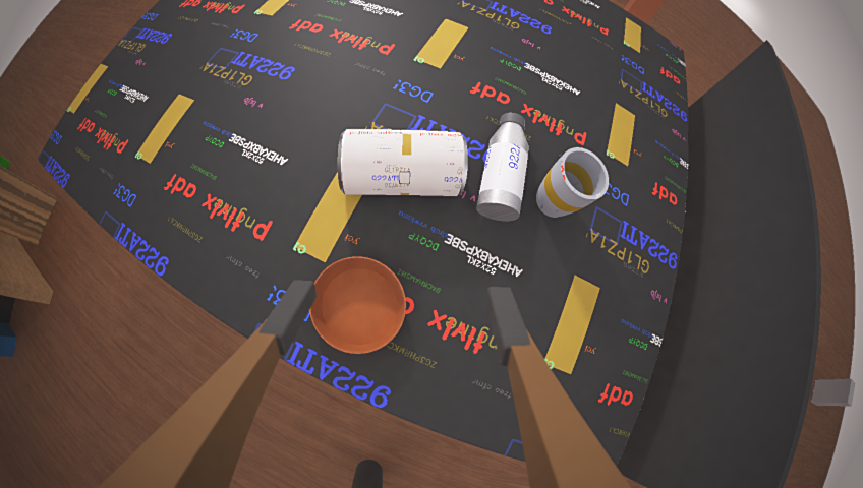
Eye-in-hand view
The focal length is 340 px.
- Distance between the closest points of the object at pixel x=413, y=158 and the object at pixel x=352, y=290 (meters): 0.063
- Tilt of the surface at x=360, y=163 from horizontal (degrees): 29
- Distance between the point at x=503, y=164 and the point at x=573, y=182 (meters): 0.093
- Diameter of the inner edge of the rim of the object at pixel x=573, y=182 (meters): 0.049
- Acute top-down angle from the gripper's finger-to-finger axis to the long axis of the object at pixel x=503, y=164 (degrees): 78
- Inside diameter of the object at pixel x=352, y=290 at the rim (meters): 0.088
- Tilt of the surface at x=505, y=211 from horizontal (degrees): 90
